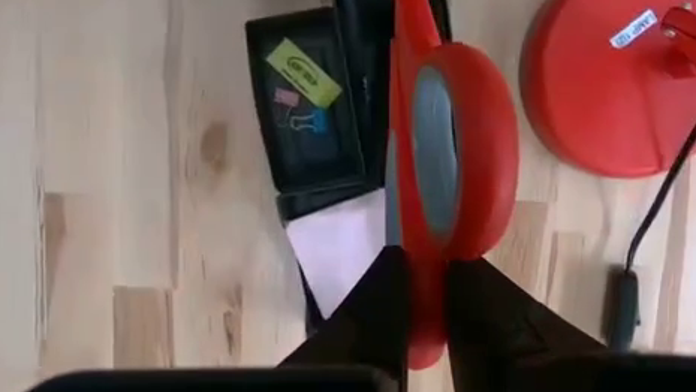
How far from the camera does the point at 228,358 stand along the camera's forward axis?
0.35m

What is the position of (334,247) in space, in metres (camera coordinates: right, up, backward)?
(-0.009, -0.035, -0.337)

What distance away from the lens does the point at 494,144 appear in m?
0.08

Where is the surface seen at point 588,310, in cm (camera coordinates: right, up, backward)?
(18.0, -8.5, -35.3)

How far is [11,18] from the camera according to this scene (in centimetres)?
31.5

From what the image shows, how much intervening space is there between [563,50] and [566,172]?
87mm

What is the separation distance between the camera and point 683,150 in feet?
1.01

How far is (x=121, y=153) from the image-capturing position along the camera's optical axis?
32.9cm

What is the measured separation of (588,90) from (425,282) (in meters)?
0.27

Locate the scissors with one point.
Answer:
(430,169)

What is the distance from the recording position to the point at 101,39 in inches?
12.50

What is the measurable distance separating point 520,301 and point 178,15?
0.31 m

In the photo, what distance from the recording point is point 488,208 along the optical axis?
83mm

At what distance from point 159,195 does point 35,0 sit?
144 millimetres

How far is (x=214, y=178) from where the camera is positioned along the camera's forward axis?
33.3cm

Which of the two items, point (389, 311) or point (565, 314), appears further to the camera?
point (565, 314)

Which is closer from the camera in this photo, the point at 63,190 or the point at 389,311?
the point at 389,311
